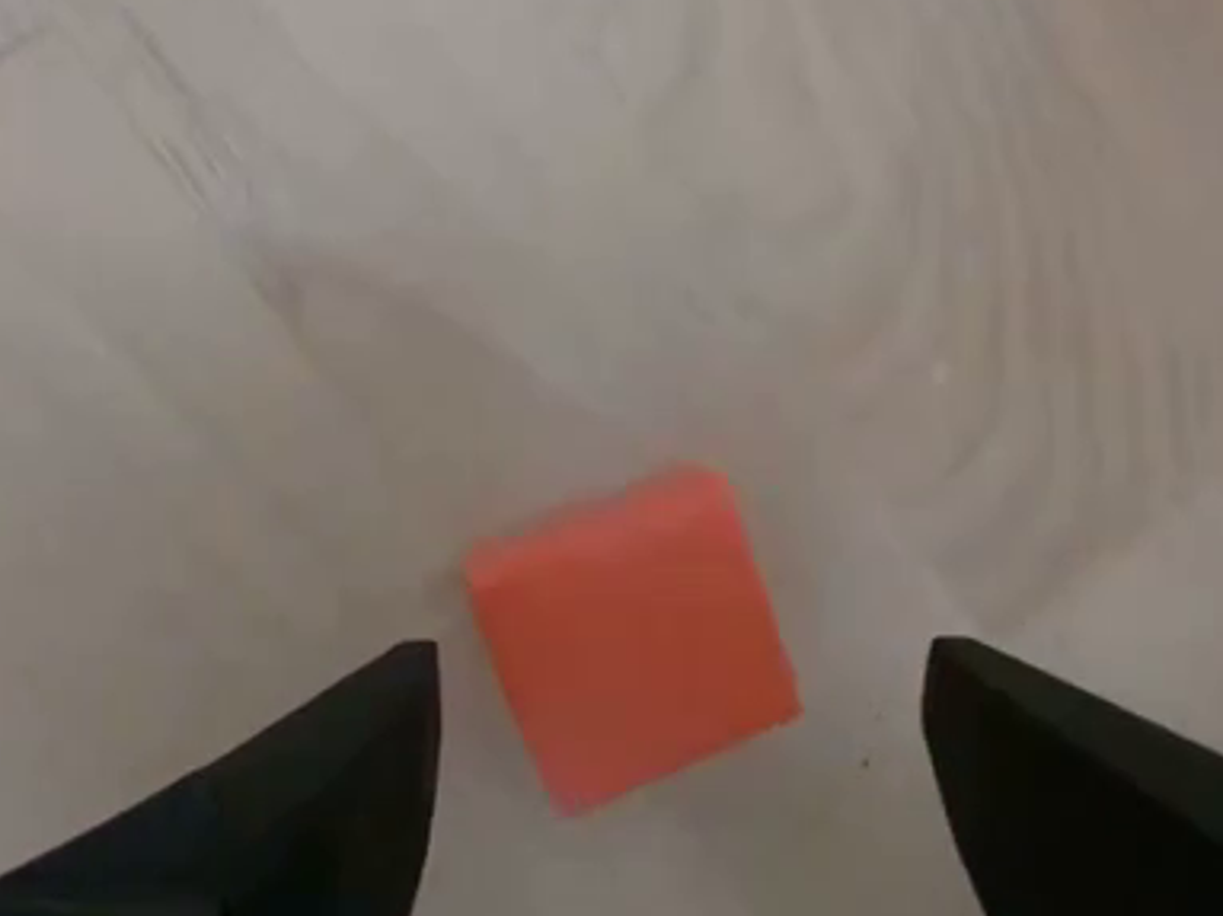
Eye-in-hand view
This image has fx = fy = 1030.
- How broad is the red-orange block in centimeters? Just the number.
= 3.1
